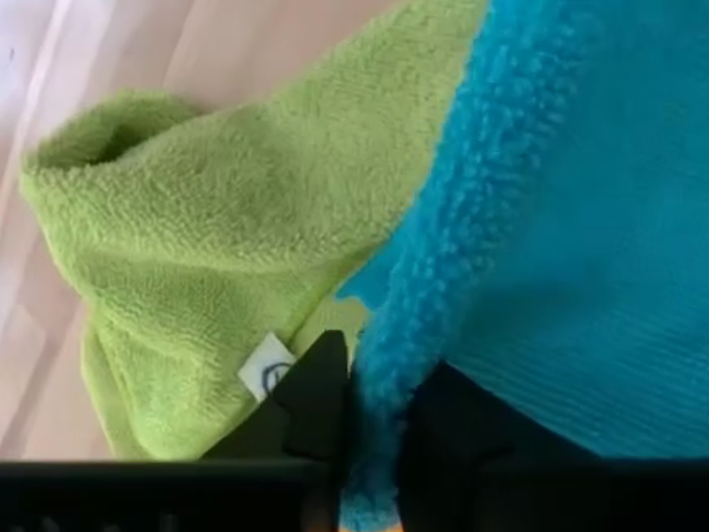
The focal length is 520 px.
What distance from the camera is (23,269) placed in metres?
0.277

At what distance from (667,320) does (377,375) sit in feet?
0.260

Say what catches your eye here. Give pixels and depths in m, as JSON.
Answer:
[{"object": "small white label", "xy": [265, 367], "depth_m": 0.178}, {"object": "fuzzy teal hem", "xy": [432, 309], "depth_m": 0.078}]

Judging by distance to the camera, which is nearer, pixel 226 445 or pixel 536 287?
pixel 226 445

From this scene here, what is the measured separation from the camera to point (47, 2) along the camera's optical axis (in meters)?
0.260

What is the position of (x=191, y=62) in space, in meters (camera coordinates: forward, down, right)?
(0.218, -0.087, -0.070)

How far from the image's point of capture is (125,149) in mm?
168

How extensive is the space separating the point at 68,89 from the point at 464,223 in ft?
0.830

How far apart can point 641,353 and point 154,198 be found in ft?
0.421

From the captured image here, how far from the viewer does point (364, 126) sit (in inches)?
6.83

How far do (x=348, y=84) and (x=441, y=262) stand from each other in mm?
116

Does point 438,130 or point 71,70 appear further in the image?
point 71,70

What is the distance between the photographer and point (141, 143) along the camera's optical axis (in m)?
0.172

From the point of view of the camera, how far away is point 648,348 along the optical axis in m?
0.123

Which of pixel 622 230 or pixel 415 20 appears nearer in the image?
pixel 622 230

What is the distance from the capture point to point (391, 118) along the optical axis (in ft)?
0.560

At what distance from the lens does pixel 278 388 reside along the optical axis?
7.6 centimetres

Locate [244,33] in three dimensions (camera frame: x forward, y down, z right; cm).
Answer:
(20.5, -9.3, -4.4)
